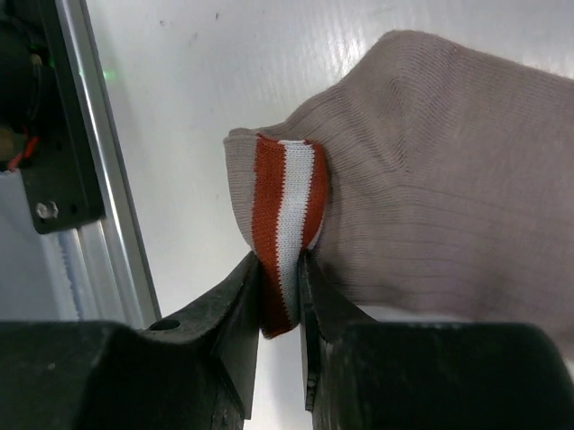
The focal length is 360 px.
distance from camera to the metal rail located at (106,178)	21.8 cm
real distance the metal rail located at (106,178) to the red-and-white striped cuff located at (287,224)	14.2 cm
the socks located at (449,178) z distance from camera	12.5 cm
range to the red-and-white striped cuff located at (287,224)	13.2 cm
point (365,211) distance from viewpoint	14.0 cm
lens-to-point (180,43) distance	17.8 cm
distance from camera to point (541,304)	11.5 cm
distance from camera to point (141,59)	19.3 cm
